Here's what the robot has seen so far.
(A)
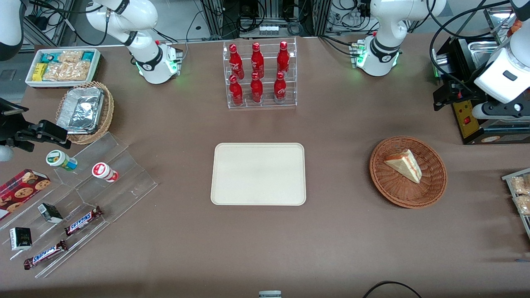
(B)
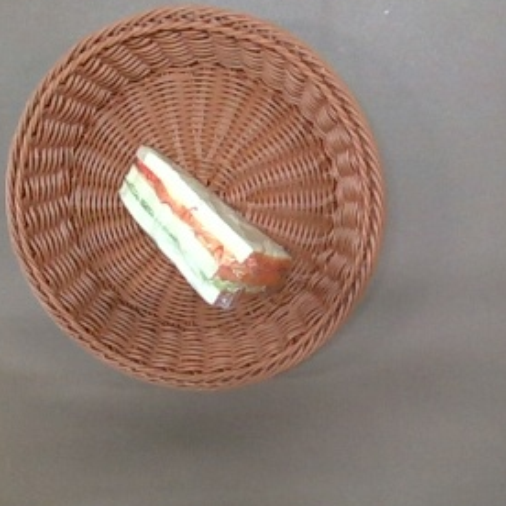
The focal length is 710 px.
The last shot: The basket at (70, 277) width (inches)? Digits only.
11.5

